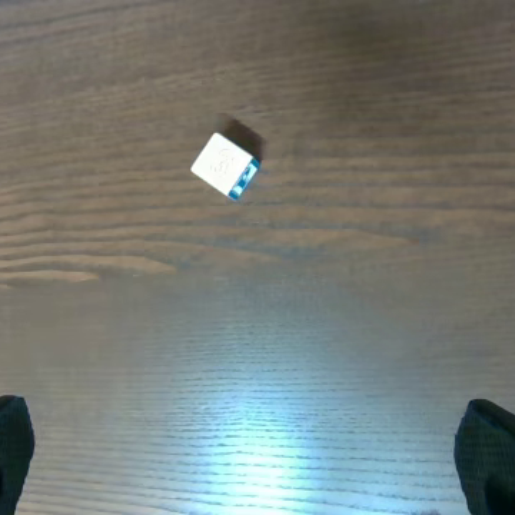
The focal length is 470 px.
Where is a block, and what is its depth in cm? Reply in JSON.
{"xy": [225, 166], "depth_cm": 29.6}
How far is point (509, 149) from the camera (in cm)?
29.0
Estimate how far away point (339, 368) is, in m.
0.312
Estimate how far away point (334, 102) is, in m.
0.312
